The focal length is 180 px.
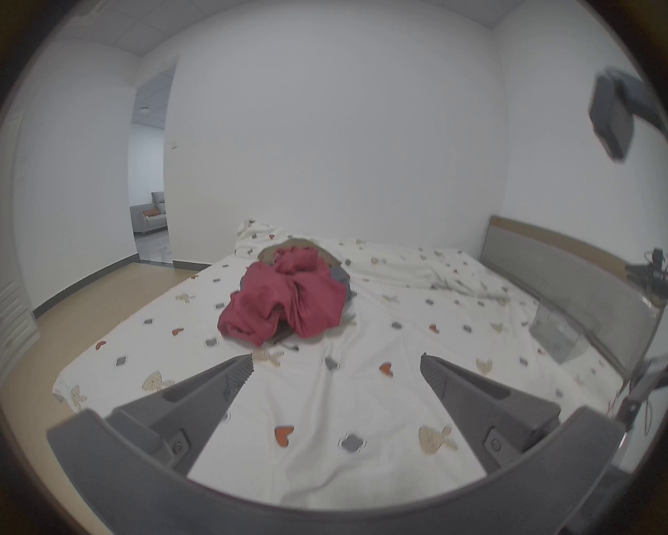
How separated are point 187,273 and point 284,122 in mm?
1688

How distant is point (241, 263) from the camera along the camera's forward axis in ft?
3.081

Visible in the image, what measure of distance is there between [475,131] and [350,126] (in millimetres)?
1004

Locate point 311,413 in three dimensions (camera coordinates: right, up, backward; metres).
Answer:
(-0.041, -0.267, -0.278)

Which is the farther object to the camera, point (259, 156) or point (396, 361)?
point (259, 156)

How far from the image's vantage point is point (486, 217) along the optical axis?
1219 mm

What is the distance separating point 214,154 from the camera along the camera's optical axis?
1172 millimetres

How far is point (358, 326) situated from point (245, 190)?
1.323 metres

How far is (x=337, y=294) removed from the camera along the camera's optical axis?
1.644ft

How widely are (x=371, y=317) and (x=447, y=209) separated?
116.2 centimetres

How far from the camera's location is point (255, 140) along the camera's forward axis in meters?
1.130

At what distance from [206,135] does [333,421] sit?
196.2cm

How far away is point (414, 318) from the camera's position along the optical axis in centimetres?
59.3

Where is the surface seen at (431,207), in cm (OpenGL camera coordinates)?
(73.7, 46.0, -121.8)

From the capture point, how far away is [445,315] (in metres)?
0.613

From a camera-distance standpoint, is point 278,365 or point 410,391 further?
point 278,365

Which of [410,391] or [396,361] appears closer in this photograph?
[410,391]

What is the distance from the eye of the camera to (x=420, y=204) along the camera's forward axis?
3.999ft

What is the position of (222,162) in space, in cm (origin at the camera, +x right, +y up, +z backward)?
(-90.9, 86.7, -119.4)

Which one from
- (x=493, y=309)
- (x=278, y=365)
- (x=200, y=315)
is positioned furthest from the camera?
(x=493, y=309)

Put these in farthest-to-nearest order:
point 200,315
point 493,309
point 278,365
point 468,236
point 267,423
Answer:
point 468,236 > point 493,309 > point 200,315 > point 278,365 > point 267,423

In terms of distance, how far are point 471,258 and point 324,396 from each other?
4.184 ft

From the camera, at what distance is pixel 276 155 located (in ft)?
3.827
